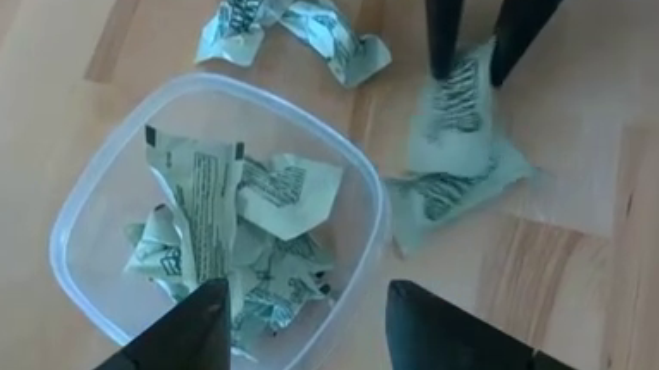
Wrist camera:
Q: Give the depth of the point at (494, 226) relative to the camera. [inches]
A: It's roughly 8.5 inches from the lens.
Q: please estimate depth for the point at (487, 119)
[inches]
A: Roughly 8.7 inches from the viewpoint.
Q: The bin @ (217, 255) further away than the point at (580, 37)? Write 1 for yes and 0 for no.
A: 0
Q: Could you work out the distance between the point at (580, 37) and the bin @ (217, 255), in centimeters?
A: Straight line: 17.9 centimeters.
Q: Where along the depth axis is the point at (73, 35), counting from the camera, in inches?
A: About 9.4 inches from the camera.
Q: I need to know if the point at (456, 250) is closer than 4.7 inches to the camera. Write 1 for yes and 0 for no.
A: 0
